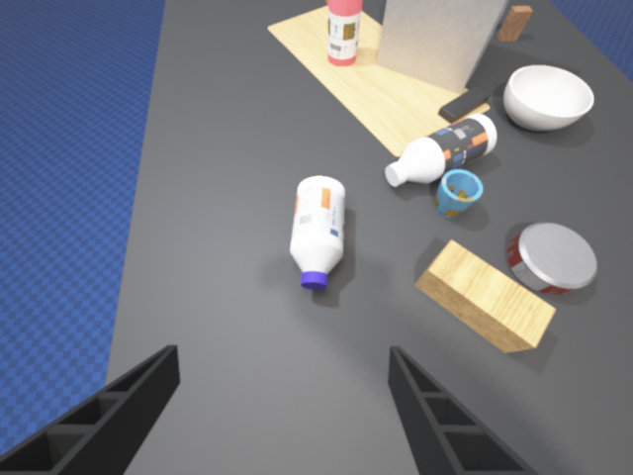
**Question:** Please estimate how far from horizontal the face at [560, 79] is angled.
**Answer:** 83°

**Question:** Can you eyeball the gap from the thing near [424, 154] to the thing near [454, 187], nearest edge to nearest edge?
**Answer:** 1.2 centimeters

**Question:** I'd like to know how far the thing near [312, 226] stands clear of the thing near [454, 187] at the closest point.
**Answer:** 12.2 centimeters

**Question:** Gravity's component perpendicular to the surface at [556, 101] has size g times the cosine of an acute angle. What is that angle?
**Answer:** 49°

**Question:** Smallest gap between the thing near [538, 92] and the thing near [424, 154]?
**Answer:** 7.9 centimeters

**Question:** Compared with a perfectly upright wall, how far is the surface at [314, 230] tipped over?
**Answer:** 84°

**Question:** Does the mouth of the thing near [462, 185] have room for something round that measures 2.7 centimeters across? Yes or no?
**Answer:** yes

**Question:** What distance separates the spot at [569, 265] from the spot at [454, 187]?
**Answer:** 15.6 centimeters

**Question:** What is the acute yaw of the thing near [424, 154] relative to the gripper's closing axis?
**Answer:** 29°

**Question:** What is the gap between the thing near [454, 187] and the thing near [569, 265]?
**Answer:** 6.6 centimeters

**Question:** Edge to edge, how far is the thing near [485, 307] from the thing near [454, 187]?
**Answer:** 5.9 centimeters

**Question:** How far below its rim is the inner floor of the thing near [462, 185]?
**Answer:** 4.7 centimeters

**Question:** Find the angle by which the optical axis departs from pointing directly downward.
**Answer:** 27°

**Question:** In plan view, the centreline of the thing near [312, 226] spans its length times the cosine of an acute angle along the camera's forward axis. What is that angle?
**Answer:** 6°

